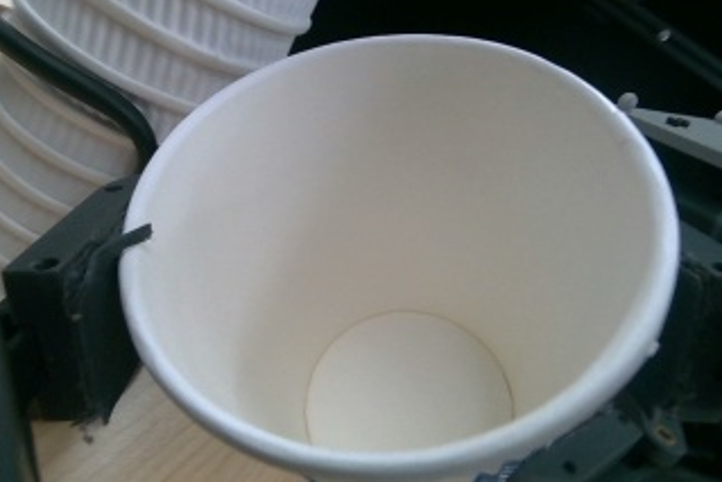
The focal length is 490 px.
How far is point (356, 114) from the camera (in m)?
0.104
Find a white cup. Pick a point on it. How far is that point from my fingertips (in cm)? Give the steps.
Where the fingertips would meet: at (374, 238), depth: about 11.2 cm
White cup: at (399, 277), depth: about 12.6 cm
Ahead = object depth - fingertip depth = 12.6 - 11.2 = 1.4 cm
Right of the fingertips: about 0.8 cm
Down from the fingertips: about 1.1 cm
Total distance = sqrt(ahead^2 + right^2 + down^2) = sqrt(1.4^2 + 0.8^2 + 1.1^2) = 2.0 cm
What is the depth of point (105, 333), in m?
0.075
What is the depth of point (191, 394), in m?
0.060
